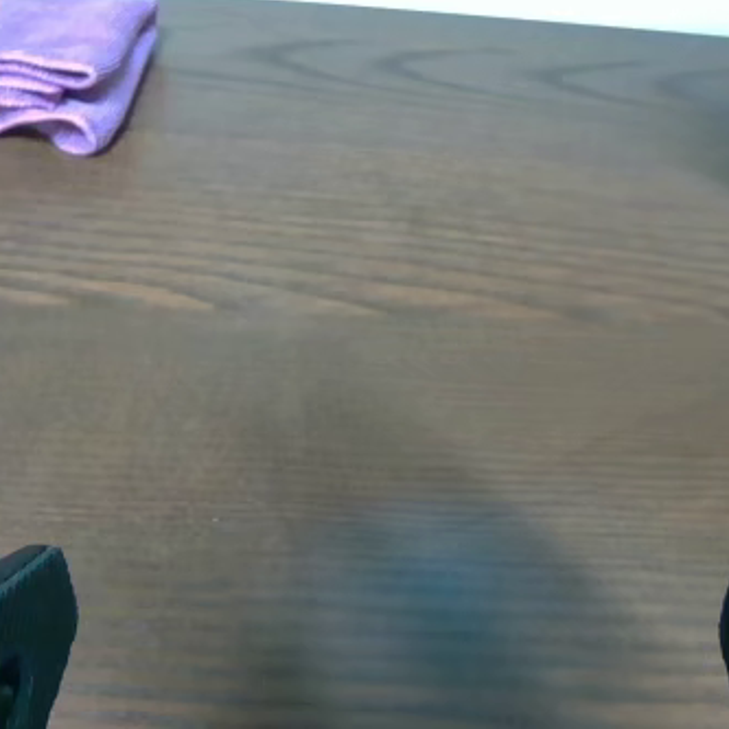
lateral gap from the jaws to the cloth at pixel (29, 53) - 0.190m to the left
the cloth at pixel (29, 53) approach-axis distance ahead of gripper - 0.324m
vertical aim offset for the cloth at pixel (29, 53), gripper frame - 0.043m up
